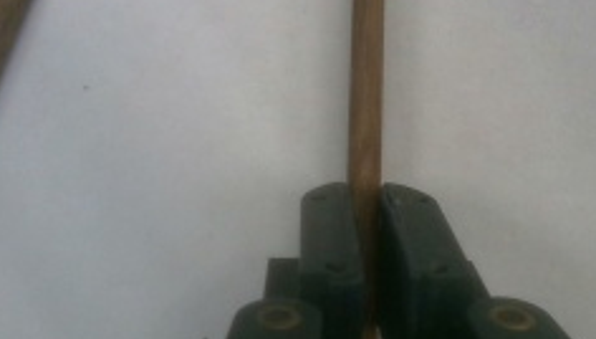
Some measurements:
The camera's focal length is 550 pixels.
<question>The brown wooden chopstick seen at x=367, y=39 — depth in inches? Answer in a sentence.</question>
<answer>From where the picture was taken, the brown wooden chopstick seen at x=367, y=39 is about 4.7 inches away.</answer>
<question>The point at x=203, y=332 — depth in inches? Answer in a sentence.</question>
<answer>From where the picture was taken, the point at x=203, y=332 is about 4.7 inches away.</answer>
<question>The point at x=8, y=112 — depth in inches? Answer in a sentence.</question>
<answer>From where the picture was taken, the point at x=8, y=112 is about 5.0 inches away.</answer>
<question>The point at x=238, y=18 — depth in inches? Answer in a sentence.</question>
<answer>From where the picture was taken, the point at x=238, y=18 is about 4.9 inches away.</answer>
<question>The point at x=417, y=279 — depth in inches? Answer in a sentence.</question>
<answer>From where the picture was taken, the point at x=417, y=279 is about 2.8 inches away.</answer>
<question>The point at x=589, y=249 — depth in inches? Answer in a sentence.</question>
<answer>From where the picture was taken, the point at x=589, y=249 is about 4.4 inches away.</answer>
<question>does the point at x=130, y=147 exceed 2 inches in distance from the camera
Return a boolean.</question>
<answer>True</answer>
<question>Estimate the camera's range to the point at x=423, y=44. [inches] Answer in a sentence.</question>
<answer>Looking through the camera, the point at x=423, y=44 is about 4.7 inches away.</answer>
